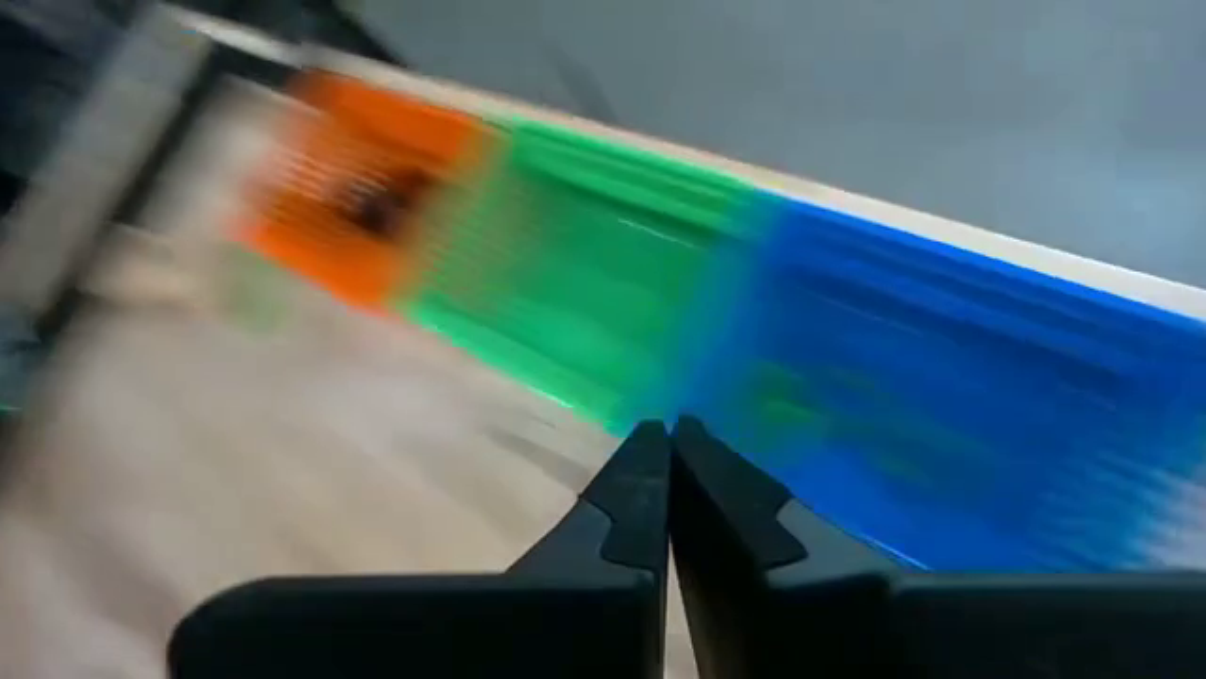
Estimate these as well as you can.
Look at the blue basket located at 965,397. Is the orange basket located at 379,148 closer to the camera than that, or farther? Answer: farther
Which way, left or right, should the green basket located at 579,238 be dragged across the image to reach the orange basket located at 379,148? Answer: left
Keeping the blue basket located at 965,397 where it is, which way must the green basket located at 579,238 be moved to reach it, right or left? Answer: right
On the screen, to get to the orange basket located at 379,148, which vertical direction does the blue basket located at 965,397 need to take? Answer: up
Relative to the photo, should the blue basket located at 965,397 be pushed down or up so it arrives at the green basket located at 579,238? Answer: up
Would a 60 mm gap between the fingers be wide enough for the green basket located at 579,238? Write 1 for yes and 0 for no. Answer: 0
